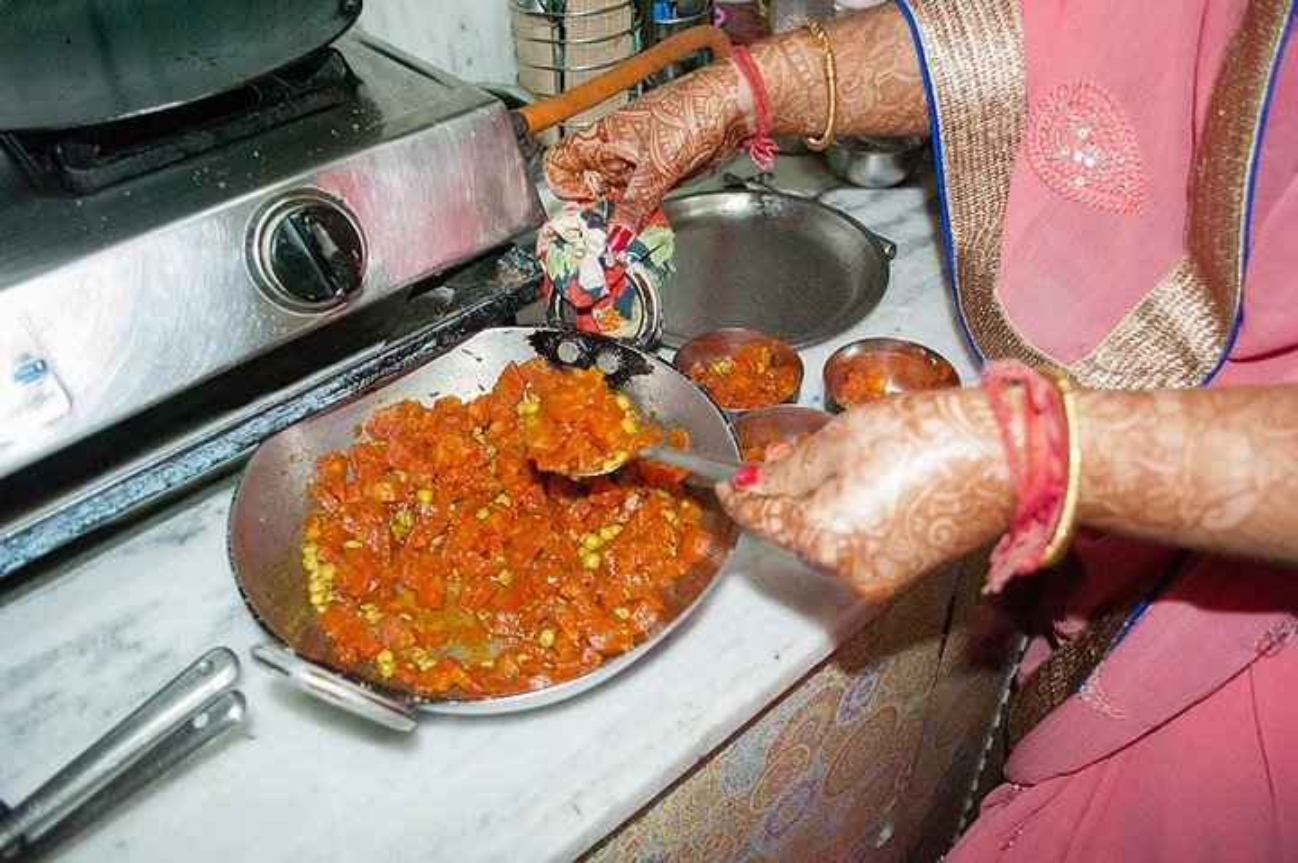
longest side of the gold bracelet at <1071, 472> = 80 mm
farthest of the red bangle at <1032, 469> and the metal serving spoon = the metal serving spoon
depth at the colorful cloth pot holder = 746 mm
